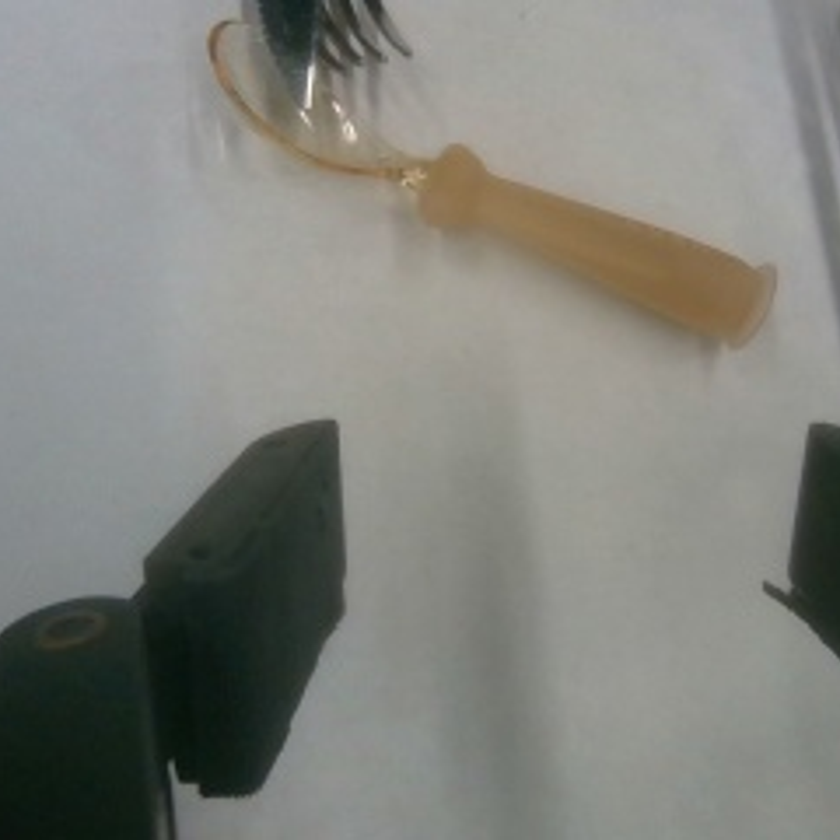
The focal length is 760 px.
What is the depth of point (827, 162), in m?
0.201
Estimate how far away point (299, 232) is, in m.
0.164
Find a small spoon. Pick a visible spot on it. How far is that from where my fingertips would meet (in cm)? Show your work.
Where the fingertips would meet: pixel (559, 464), depth ≈ 11.2 cm
Small spoon: pixel (687, 281), depth ≈ 17.0 cm
Ahead = object depth - fingertip depth = 17.0 - 11.2 = 5.8 cm
Right of the fingertips ≈ 3.3 cm
Down from the fingertips ≈ -3.7 cm
Total distance = √(ahead² + right² + down²) = √(5.8² + 3.3² + (-3.7)²) = 7.6 cm
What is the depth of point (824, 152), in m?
0.201
